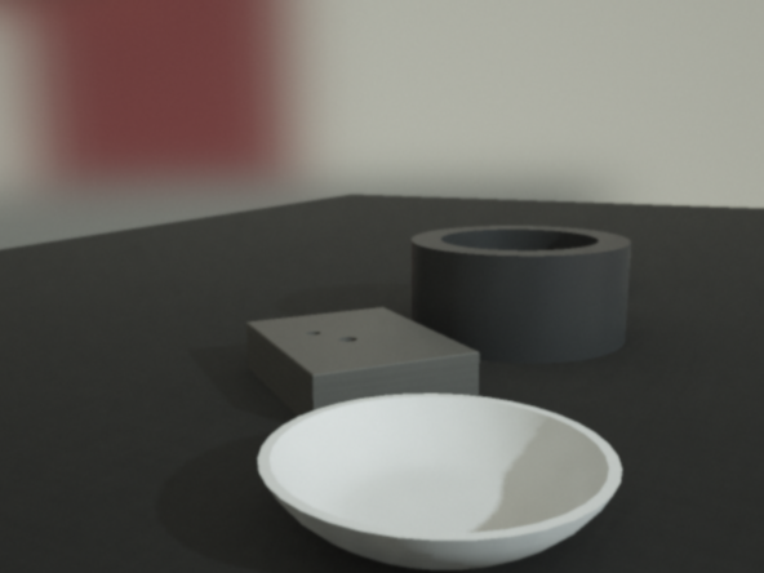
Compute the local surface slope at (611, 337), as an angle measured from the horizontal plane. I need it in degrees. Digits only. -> 90
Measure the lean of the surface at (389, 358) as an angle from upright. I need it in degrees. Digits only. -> 89
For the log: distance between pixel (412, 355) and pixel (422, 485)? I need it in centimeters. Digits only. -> 8
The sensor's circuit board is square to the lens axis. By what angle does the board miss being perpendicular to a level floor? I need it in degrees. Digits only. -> 11
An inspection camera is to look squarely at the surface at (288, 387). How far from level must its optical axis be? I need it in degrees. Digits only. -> 0
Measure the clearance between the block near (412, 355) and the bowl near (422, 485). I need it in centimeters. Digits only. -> 3
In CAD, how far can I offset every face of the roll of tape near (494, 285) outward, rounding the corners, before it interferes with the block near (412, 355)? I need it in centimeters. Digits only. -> 2
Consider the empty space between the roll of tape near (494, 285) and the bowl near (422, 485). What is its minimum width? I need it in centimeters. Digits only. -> 11
